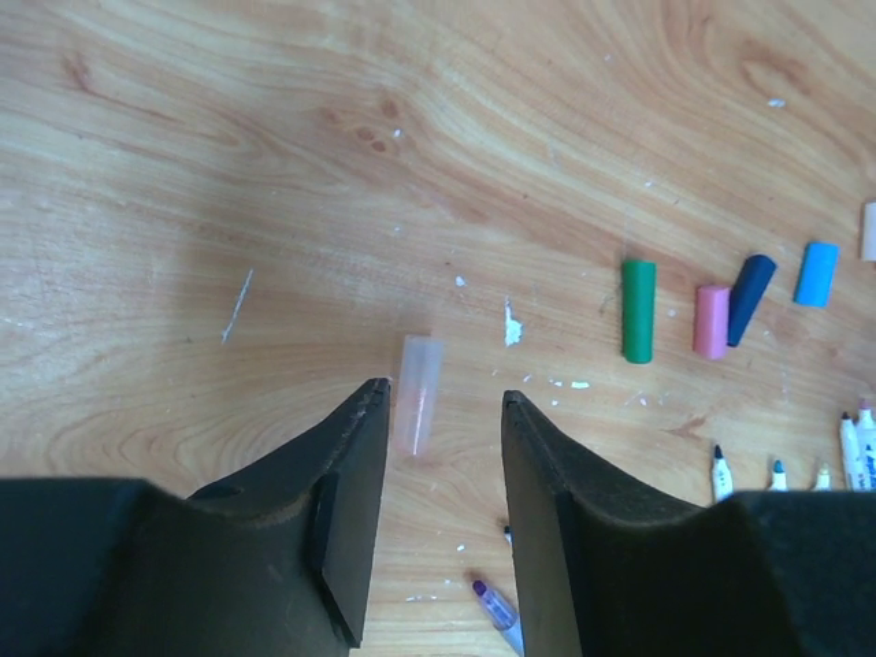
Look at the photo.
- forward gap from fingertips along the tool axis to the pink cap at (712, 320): 7.0 centimetres
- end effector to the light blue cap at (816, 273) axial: 11.0 centimetres
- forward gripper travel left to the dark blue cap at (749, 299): 8.4 centimetres
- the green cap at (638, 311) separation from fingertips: 10.0 centimetres
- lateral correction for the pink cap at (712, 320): Right
